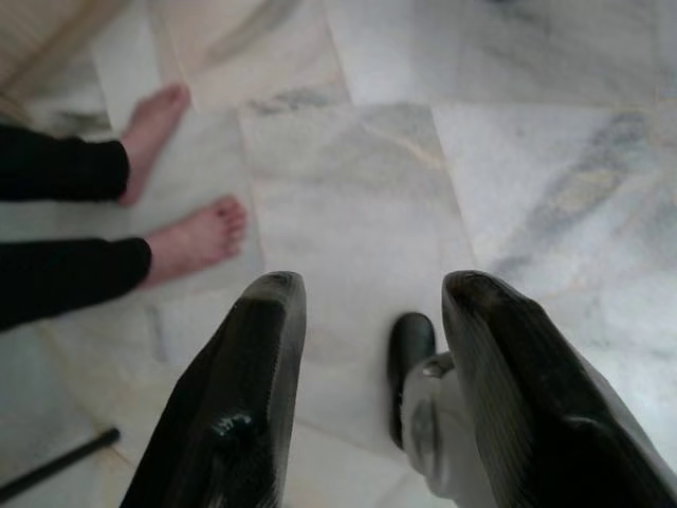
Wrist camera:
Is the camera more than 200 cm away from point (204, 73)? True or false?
False.
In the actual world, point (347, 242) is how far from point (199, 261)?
25.3 cm.
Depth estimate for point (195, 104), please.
81.9 cm.
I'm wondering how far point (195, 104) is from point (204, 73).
6.6 cm.
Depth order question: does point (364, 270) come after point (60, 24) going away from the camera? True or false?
False.
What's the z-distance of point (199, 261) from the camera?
72.6 cm.
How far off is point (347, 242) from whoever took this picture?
70.2 cm.
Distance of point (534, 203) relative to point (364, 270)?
29.4 cm.
